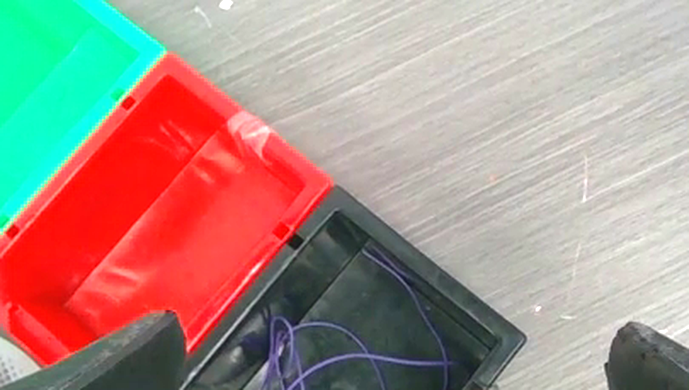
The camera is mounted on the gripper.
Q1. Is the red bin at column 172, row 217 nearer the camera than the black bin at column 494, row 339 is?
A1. nope

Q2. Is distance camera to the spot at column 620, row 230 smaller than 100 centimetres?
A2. yep

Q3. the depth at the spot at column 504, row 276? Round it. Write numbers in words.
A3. forty-two centimetres

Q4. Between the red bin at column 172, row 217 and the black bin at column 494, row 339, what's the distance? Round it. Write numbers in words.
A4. twenty-two centimetres

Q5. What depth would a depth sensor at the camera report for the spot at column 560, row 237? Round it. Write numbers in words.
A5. forty-two centimetres

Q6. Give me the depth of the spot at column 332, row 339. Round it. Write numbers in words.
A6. forty-two centimetres

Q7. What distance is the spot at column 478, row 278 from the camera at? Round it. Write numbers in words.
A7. forty-two centimetres

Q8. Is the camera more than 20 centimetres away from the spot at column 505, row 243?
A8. yep

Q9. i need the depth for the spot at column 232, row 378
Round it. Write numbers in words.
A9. forty centimetres

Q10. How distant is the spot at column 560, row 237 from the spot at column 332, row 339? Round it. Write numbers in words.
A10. fourteen centimetres

